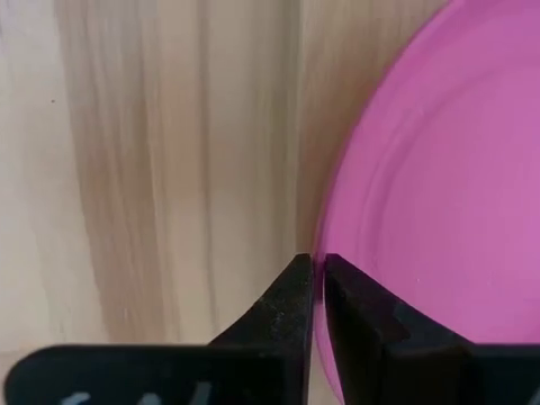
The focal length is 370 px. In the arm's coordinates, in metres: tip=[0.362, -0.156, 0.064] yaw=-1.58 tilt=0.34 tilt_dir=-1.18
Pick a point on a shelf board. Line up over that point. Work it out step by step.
Shelf board: pixel (154, 169)
Where the gripper would land: (268, 213)
Offset right in the image: about -0.048 m
Offset up in the image: about 0.022 m
Image right, in the arm's axes = (cos(yaw), sin(yaw)) = (cos(-1.58), sin(-1.58)) = (-0.009, -1.000)
Image up, in the arm's axes = (-sin(yaw), cos(yaw)) = (1.000, -0.009)
Move = offset right * image right + offset up * image up = -0.048 * (-0.009, -1.000) + 0.022 * (1.000, -0.009) = (0.022, 0.048) m
Goal = tip + move = (0.362, -0.156) + (0.022, 0.048) = (0.384, -0.108) m
Distance to move = sqrt(0.022^2 + 0.048^2) = 0.053 m
Lined up to begin with (within 0.02 m)? 0.053 >= 0.02, so no
